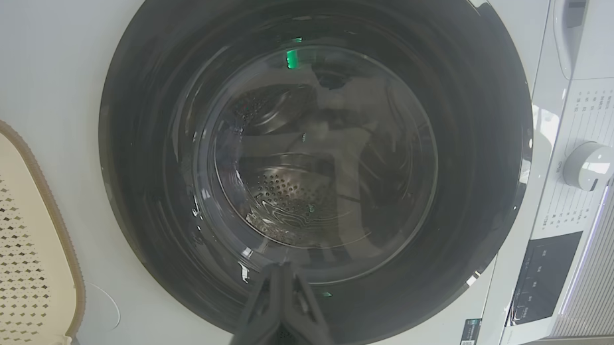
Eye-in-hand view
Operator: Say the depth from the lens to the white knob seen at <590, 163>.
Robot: 342 millimeters
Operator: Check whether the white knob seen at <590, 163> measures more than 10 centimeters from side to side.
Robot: No
